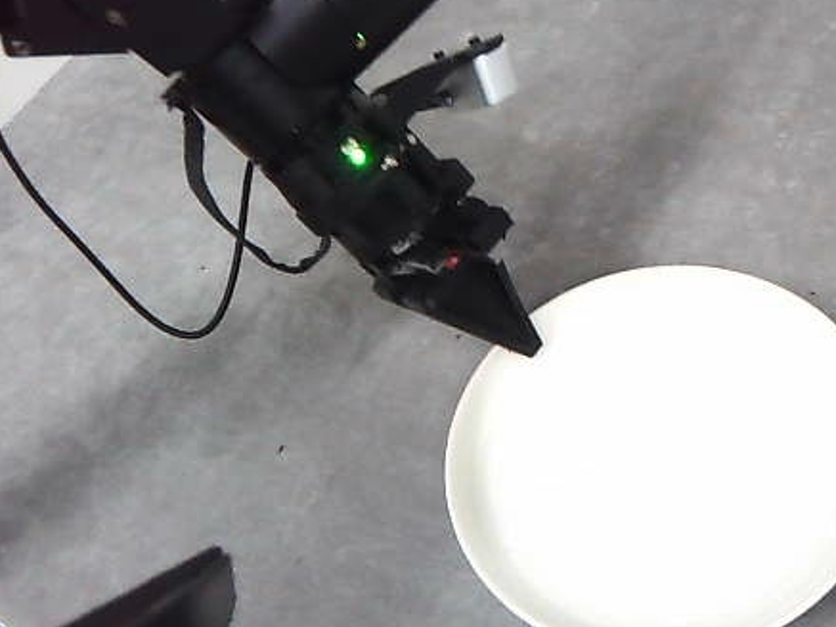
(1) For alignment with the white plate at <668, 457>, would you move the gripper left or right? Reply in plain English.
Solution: From the hand's current position, the white plate at <668, 457> is to the right.
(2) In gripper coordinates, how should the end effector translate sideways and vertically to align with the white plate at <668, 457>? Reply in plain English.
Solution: The alignment correction needed for the white plate at <668, 457> in gripper coordinates is 6.0 centimeters to the right and 12.8 centimeters down.
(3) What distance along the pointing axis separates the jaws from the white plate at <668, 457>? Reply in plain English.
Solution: To be level with the white plate at <668, 457>, the gripper must still advance 28.4 centimeters.
